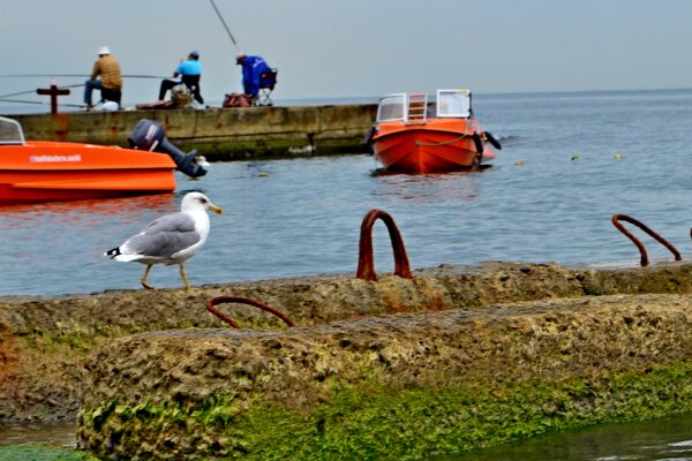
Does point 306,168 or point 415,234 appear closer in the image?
point 415,234

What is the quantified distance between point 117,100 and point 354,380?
35337 mm

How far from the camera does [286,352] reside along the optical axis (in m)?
6.77

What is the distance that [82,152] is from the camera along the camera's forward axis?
30359mm

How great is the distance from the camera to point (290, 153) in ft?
164

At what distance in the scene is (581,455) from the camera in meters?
7.59

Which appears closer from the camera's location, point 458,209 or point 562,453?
point 562,453

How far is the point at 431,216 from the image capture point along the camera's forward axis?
29.2m

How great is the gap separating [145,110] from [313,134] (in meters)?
7.57

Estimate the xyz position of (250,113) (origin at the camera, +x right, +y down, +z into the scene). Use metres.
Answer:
(-2.89, -3.55, 47.69)

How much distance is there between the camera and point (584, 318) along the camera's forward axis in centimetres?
809

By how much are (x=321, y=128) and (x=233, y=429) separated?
44.2 m

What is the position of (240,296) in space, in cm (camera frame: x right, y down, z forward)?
(-59, 37, 883)

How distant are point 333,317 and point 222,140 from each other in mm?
38392

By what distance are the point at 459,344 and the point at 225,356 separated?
4.61ft

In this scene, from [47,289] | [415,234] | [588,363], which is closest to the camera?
[588,363]

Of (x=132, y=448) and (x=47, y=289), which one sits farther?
(x=47, y=289)

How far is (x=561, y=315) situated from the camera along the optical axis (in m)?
8.04

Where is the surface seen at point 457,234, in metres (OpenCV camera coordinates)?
(1.76, 0.06, 24.98)

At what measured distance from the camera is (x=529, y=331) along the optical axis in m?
7.84

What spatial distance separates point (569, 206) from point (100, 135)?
1542 cm

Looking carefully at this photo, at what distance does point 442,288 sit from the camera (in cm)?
932

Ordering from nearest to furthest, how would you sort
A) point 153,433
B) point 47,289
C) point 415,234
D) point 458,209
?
point 153,433 → point 47,289 → point 415,234 → point 458,209
